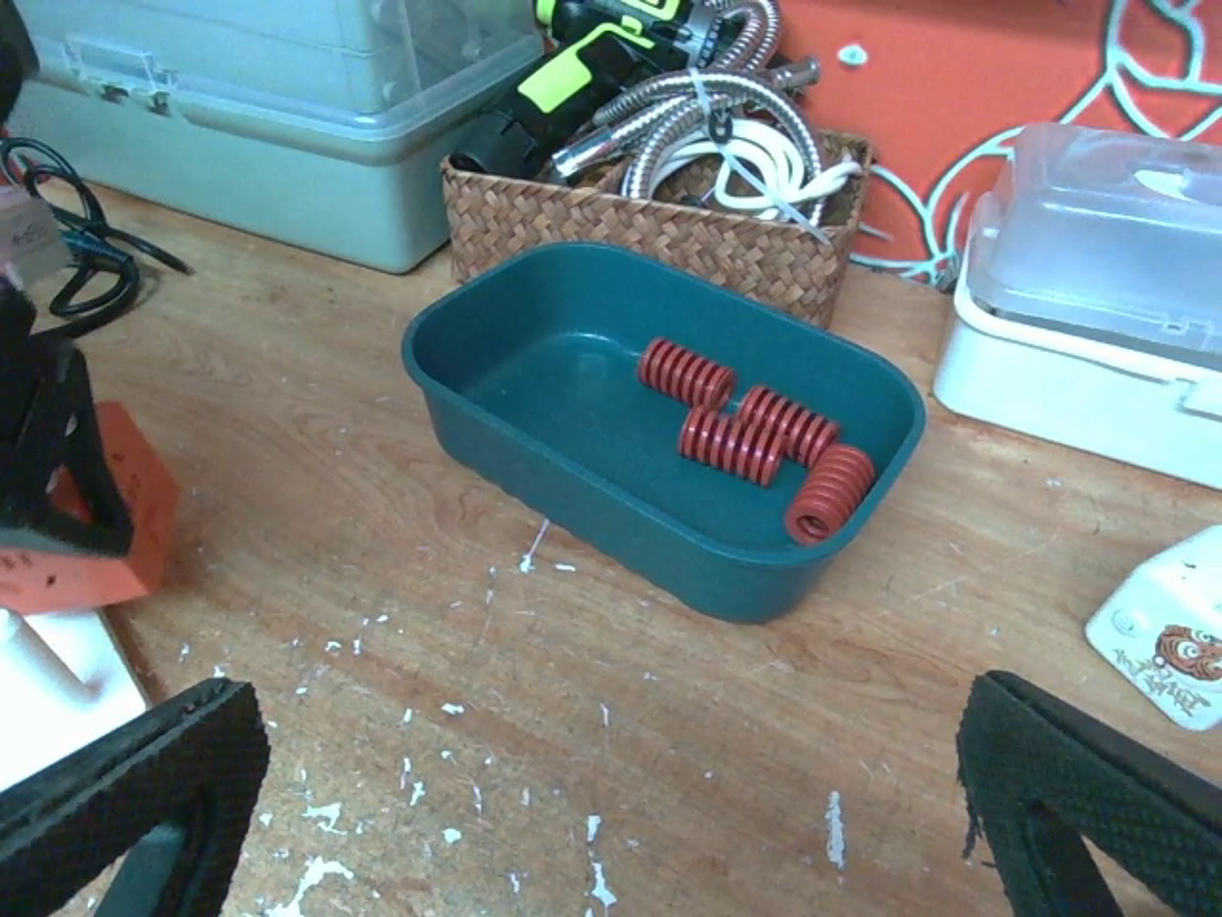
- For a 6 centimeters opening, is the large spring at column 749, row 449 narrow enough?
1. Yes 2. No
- 1
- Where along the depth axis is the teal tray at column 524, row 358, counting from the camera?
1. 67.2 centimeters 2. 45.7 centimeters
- 2
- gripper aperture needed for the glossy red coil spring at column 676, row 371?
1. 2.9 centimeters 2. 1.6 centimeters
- 1
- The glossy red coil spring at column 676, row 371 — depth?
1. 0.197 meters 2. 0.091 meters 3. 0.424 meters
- 3
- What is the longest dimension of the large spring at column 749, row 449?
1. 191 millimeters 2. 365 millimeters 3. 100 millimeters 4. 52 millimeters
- 4
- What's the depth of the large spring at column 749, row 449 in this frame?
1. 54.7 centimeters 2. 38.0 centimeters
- 2
